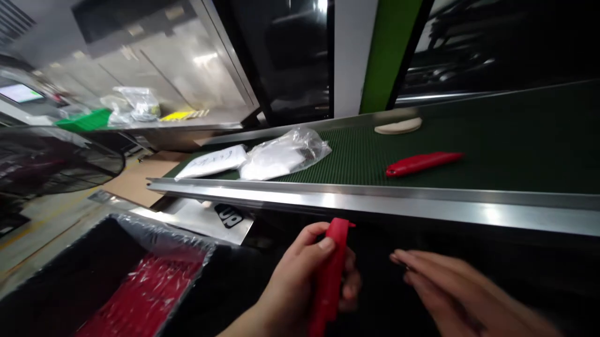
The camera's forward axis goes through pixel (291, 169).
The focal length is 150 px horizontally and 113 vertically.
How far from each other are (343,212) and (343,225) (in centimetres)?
12.8

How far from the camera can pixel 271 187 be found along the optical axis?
0.335 meters

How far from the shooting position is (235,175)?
1.468ft

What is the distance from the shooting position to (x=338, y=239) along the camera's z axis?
155 millimetres

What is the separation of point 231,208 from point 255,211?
0.239 m

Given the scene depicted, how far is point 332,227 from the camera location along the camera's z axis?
0.555 feet

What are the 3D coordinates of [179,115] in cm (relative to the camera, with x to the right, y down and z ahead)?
(-46.5, -29.6, 61.9)

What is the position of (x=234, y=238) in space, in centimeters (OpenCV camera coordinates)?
(-20.7, 33.8, 54.7)

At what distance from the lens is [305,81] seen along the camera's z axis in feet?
3.415

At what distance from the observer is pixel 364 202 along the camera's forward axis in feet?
0.831

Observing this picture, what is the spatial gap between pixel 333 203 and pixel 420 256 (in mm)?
148

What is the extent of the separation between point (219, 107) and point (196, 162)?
309mm

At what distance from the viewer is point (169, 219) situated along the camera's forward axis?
0.694 meters

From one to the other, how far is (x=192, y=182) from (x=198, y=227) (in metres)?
0.334

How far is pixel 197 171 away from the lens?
1.556 ft

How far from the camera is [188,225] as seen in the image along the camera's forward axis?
64.4 cm

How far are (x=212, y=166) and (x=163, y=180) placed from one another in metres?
0.270

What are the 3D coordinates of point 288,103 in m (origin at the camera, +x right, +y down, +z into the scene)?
(-0.014, -0.485, 0.823)
